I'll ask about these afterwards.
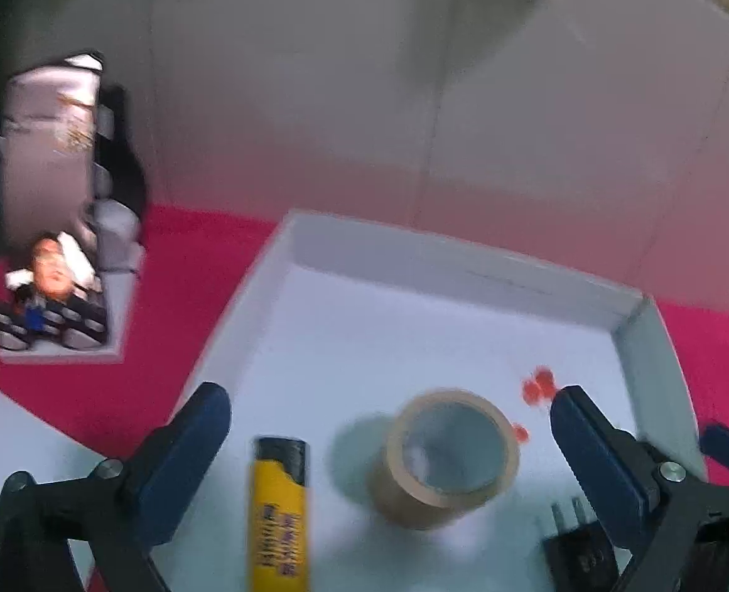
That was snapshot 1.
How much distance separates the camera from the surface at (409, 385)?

About 202 mm

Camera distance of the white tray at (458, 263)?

About 231 mm

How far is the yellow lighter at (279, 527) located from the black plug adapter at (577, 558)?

About 127 mm

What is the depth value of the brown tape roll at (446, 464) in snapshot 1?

About 170 mm

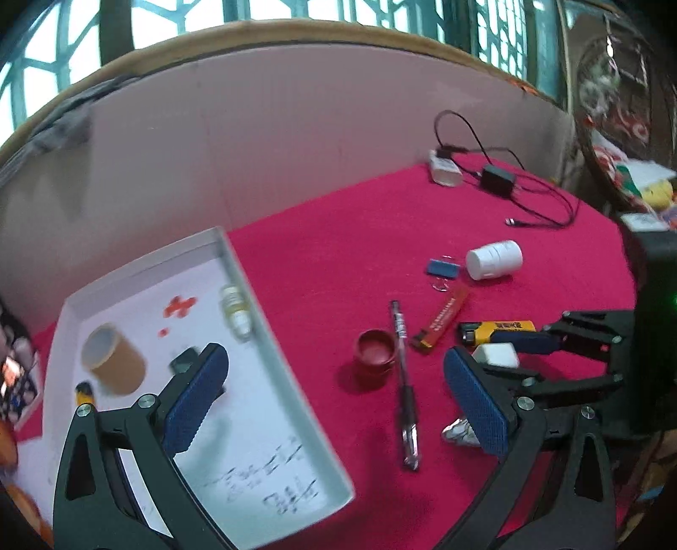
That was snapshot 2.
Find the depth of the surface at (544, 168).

About 1188 mm

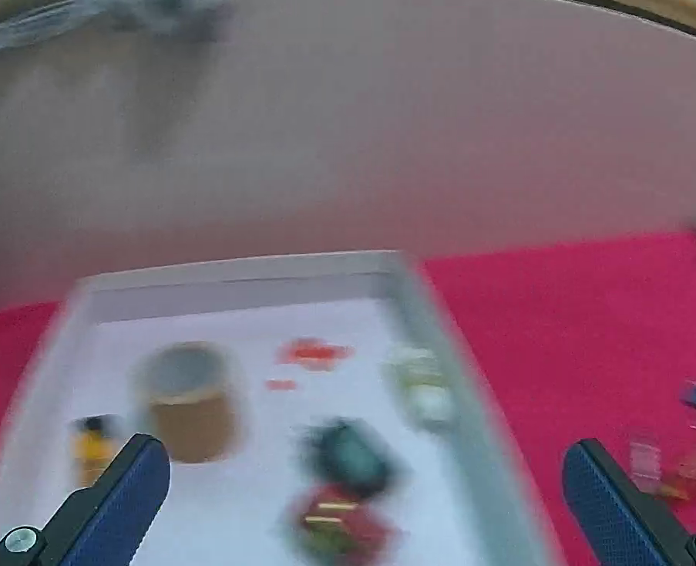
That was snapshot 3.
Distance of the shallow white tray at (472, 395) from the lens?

About 236 mm

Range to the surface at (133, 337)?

About 333 mm

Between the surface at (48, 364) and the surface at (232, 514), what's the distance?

About 155 mm

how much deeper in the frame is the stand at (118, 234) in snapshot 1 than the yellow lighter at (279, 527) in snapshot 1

About 72 mm

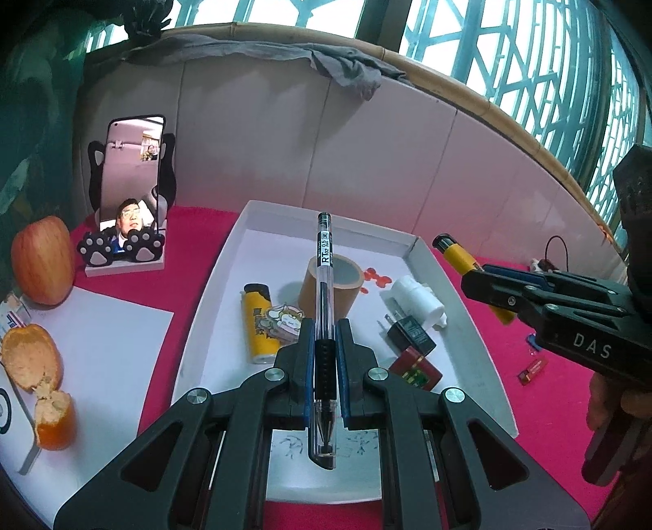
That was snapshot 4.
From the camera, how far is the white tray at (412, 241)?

About 356 mm

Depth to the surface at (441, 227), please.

About 416 mm

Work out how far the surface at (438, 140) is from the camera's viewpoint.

About 319 mm

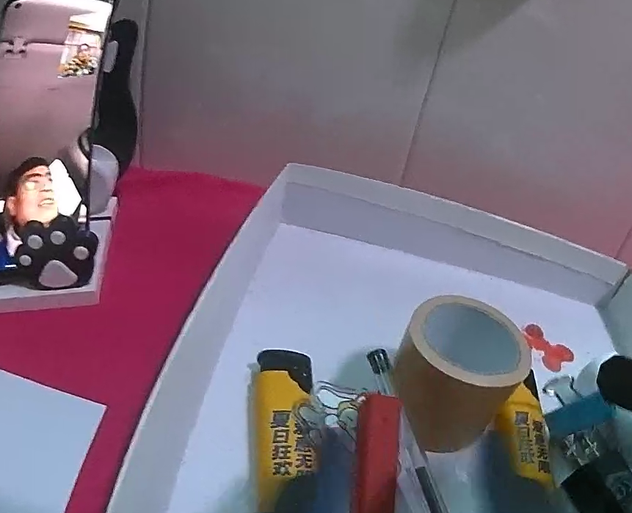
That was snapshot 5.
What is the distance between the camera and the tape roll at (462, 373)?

About 149 mm

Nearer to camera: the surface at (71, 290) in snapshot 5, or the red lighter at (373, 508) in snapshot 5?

The red lighter at (373, 508) in snapshot 5

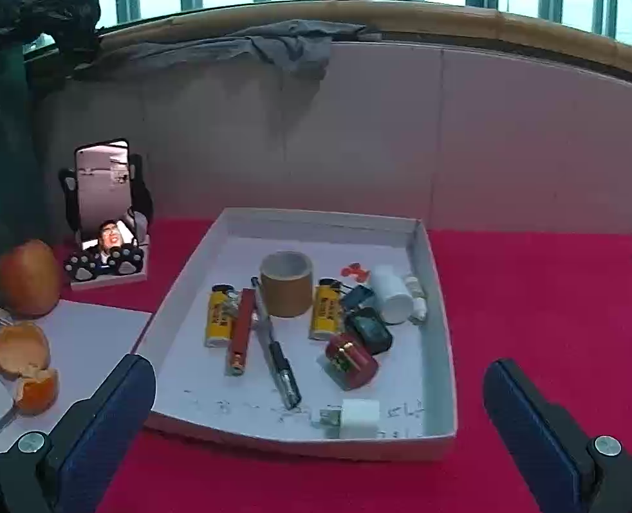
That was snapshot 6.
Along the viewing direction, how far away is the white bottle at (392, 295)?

About 364 mm

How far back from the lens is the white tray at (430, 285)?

About 392 mm

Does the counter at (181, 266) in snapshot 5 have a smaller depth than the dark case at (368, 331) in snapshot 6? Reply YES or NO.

YES

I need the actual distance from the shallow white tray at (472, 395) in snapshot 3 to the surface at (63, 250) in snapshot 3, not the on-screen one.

About 340 mm

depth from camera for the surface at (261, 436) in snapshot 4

About 53 mm

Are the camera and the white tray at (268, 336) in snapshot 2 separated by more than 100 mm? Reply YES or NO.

YES

